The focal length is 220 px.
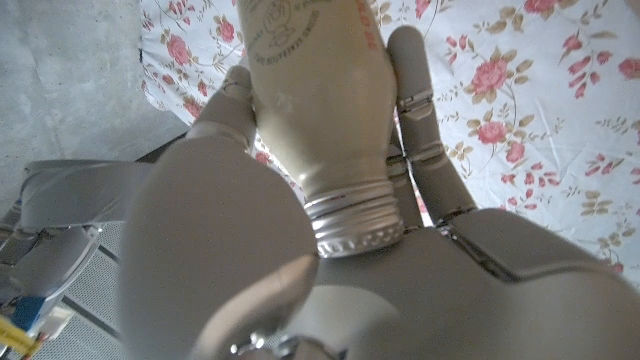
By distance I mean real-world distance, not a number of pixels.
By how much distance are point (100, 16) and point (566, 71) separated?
1229 millimetres

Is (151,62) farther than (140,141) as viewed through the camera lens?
No

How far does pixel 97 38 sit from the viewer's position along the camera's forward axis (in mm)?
756

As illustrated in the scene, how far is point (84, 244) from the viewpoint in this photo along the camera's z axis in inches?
8.42

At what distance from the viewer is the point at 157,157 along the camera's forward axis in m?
1.413

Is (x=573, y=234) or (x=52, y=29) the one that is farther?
(x=52, y=29)

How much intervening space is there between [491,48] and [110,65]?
1204 mm

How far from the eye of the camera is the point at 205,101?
0.741 meters

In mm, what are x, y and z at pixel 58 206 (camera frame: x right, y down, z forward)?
(-216, 16, 187)

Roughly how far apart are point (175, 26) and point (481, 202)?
954 mm

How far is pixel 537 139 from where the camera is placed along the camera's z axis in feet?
1.489

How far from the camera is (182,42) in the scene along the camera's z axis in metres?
0.671

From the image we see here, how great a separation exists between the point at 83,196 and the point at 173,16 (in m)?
0.672

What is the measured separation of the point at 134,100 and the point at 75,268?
1.144m

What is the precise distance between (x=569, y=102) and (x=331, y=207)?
587 millimetres

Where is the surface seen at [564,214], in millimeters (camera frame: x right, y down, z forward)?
(569, 61, 507)

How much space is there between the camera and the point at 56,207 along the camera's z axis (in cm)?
18.7

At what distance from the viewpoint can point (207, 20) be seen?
0.603m

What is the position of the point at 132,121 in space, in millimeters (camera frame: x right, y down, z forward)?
(-921, -296, 1122)

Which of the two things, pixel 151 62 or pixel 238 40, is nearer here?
pixel 238 40

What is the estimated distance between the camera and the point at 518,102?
17.15 inches

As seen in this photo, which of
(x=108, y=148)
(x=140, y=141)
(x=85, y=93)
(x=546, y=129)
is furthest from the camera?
(x=140, y=141)

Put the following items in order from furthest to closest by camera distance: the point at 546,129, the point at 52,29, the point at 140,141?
the point at 140,141 → the point at 52,29 → the point at 546,129
